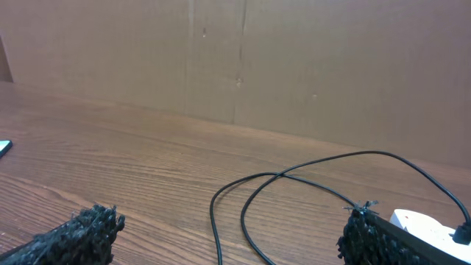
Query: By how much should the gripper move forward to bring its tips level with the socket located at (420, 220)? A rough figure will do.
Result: 18 cm along the approach axis.
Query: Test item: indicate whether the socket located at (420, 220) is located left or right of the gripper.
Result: Right!
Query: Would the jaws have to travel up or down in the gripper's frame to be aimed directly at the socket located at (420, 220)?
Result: It's down in the gripper's frame.
